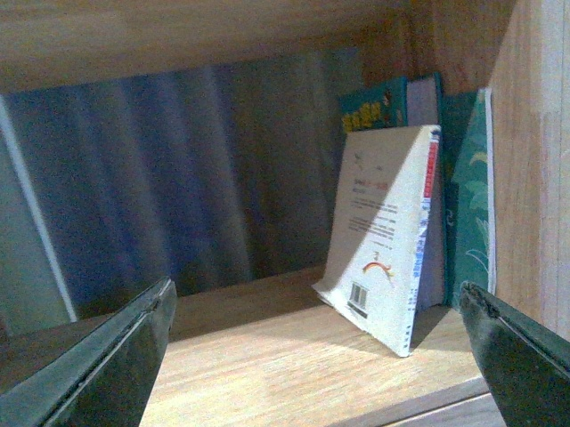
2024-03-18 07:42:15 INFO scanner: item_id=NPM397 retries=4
- Need the farther of the surface at 60,246 and the booklet at 383,231 from the camera.
= surface at 60,246
- Range to the shelf board at 268,365, in metres? Just the number.
= 0.346
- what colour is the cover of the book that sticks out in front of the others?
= its cover is white.
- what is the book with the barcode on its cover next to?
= it's next to some other books standing at the right end of the shelf.
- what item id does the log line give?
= the item id is NPM397.
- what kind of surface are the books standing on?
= they're standing on a wooden shelf.
